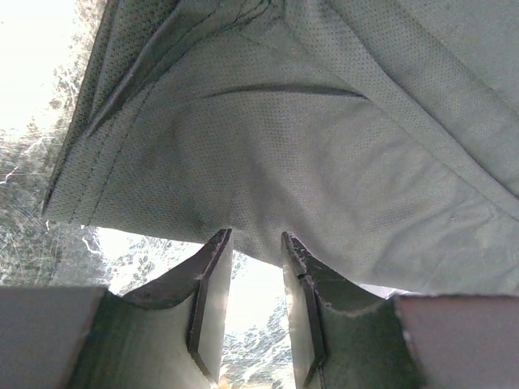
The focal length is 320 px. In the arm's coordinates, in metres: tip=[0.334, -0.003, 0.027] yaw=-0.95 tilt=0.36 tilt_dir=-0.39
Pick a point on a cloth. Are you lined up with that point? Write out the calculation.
Cloth: at (324, 146)
Going straight down, the gripper lands at: (250, 224)
Gap right in the image: about 0.034 m
Gap up in the image: about 0.040 m
Image right, in the arm's axes = (cos(yaw), sin(yaw)) = (cos(-0.95), sin(-0.95)) = (0.582, -0.813)
Image up, in the arm's axes = (-sin(yaw), cos(yaw)) = (0.813, 0.582)
Move = gap right * image right + gap up * image up = 0.034 * (0.582, -0.813) + 0.040 * (0.813, 0.582) = (0.052, -0.004) m
Target = tip + move = (0.334, -0.003) + (0.052, -0.004) = (0.386, -0.007) m
Length of the move = sqrt(0.052^2 + (-0.004)^2) = 0.052 m
Lined up (within 0.02 m)? 0.052 >= 0.02, so no
